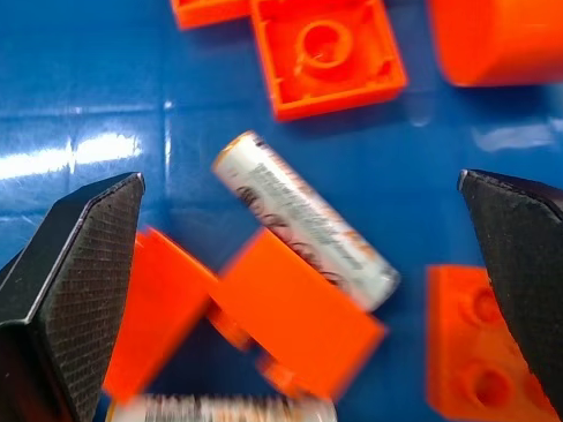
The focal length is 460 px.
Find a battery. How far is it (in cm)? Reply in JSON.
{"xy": [253, 171], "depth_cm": 11.4}
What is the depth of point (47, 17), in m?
0.14
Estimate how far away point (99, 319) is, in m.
0.07
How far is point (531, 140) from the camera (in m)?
0.13
